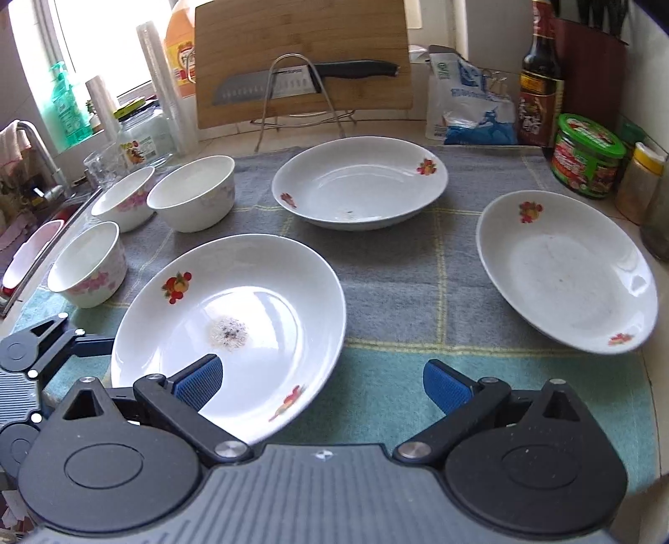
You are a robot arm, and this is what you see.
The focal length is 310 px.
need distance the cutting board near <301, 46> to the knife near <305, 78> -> 5.6 centimeters
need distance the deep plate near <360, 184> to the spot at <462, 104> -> 20.5 centimeters
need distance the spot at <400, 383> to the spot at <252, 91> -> 44.2 centimeters
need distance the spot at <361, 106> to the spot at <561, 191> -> 28.9 centimeters
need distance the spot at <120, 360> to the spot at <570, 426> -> 25.2 centimeters
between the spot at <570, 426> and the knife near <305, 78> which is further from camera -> the knife near <305, 78>
